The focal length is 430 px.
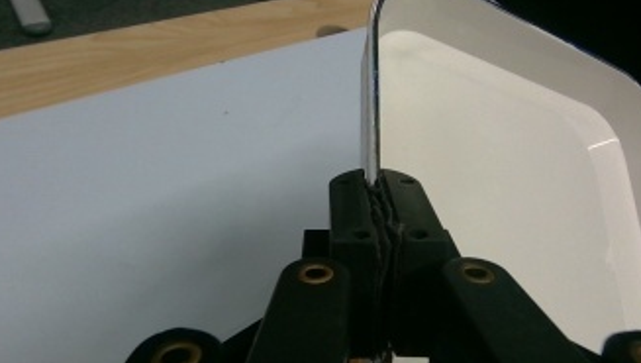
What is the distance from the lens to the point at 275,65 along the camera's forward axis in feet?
1.304

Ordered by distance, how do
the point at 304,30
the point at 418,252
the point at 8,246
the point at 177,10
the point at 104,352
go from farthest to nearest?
the point at 177,10 → the point at 304,30 → the point at 8,246 → the point at 104,352 → the point at 418,252

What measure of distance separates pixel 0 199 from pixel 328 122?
23.7cm

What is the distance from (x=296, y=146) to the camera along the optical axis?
34.5 centimetres

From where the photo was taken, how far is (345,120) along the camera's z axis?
1.231 feet

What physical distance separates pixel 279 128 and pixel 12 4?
4.264 feet

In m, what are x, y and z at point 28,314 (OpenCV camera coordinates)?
(-0.158, 0.072, 0.231)

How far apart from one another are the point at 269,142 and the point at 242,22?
18.2 cm

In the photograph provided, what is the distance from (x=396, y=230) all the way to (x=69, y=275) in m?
0.234

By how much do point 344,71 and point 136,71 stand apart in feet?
0.618

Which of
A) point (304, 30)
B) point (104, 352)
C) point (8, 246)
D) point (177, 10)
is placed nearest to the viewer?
point (104, 352)

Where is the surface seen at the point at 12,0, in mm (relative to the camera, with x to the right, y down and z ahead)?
(-871, -511, 1233)

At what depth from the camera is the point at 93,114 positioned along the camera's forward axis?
319 millimetres

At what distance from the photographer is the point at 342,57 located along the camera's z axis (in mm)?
427

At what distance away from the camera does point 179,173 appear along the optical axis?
12.01 inches

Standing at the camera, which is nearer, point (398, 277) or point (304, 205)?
point (398, 277)

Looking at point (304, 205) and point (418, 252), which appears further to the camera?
point (304, 205)

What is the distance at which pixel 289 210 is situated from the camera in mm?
307

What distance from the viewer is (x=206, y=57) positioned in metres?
0.411

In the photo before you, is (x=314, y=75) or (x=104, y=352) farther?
(x=314, y=75)

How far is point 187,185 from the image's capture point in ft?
0.990

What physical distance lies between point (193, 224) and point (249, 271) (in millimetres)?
50

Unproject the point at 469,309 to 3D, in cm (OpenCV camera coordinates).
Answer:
(2.2, 1.9, 6.2)
